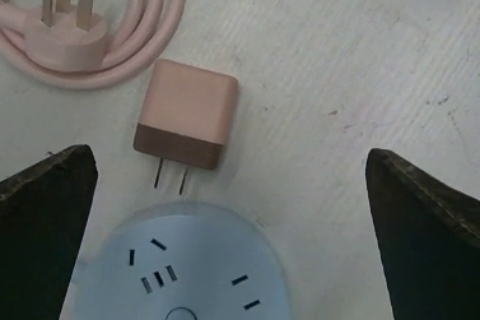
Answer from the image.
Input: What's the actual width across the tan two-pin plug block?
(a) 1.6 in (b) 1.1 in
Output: (a)
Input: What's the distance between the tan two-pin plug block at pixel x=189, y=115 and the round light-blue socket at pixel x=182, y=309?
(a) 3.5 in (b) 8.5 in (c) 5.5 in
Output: (a)
